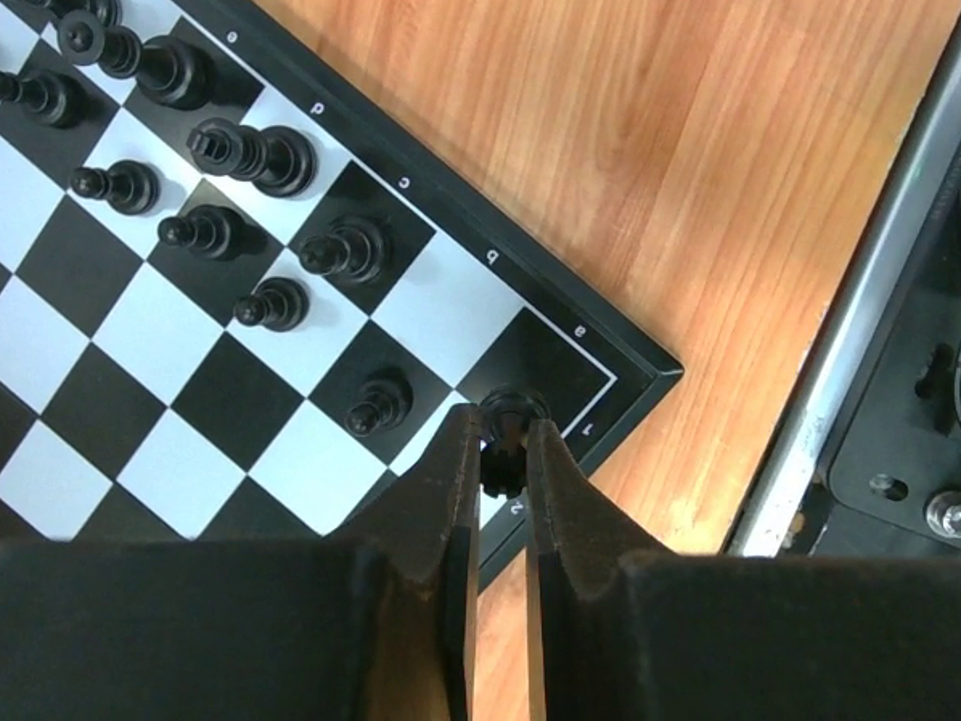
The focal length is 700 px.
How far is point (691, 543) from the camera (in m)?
0.21
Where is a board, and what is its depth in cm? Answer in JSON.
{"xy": [53, 399], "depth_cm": 21.5}
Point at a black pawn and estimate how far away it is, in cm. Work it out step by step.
Location: (124, 183)
Endpoints: (71, 187), (158, 187)
Size in the image = 158 - 71 = 87 px
Real size ≈ 2.3 cm
Depth = focal length · real size / size in the image = 700 · 2.3 / 87 = 18.5 cm
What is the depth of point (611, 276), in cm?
20.5
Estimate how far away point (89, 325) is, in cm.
21.0
